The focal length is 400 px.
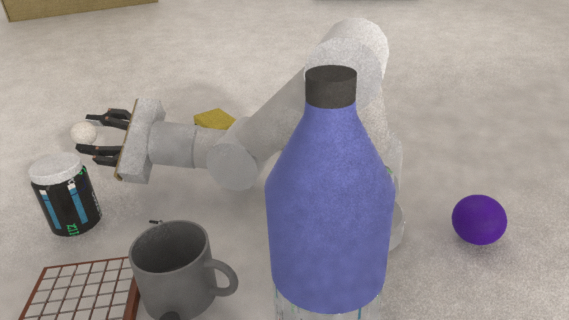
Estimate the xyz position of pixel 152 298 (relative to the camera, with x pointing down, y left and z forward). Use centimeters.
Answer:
(15.1, 14.4, 44.2)

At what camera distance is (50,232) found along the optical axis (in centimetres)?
60.5

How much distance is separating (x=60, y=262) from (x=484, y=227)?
1.831 ft

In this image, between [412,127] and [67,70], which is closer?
[412,127]

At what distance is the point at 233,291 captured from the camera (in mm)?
454

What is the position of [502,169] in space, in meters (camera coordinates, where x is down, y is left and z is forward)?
(0.017, -0.373, 0.695)

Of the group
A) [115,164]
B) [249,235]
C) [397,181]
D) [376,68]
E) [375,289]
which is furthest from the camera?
[115,164]

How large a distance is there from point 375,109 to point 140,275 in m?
0.314

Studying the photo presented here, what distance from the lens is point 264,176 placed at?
0.709m

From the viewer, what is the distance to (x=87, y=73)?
1.239 m

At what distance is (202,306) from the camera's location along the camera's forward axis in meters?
0.466

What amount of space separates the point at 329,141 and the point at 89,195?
0.472 m

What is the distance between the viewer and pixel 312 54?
1.383ft

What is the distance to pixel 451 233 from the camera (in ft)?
1.855

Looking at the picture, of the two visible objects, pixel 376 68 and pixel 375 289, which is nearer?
pixel 375 289

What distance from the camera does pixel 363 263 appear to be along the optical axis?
0.258 meters

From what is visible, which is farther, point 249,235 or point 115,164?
point 115,164

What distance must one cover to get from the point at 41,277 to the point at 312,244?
1.398 feet

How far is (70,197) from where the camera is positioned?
56.0cm

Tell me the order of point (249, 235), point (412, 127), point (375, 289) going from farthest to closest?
1. point (412, 127)
2. point (249, 235)
3. point (375, 289)

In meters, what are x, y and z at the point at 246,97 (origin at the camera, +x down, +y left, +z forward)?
(-0.158, 0.095, 1.020)

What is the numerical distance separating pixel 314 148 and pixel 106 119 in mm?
501
